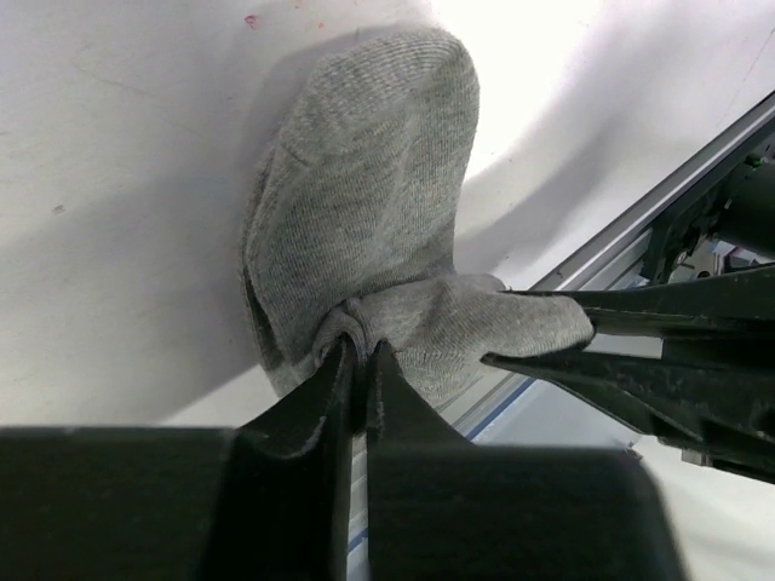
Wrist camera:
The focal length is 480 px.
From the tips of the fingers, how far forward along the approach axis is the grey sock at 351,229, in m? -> 0.019 m
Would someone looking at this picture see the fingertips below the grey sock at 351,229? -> Yep
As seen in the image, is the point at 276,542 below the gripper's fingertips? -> Yep
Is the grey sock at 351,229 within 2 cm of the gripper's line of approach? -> Nope
